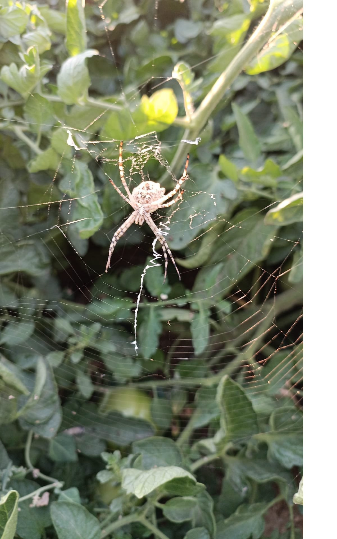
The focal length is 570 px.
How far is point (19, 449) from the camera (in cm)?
18.8
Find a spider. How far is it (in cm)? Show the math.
Pixel: (145, 207)
Edges: (122, 143), (164, 278)
Size in pixels = sqrt((164 - 122)**2 + (278 - 143)**2) = 141 px
True size ~ 5.3 cm
Depth = focal length * true size / size in pixels = 570 * 5.3 / 141 = 21.4 cm
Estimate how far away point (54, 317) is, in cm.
18.8
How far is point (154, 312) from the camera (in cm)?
18.5
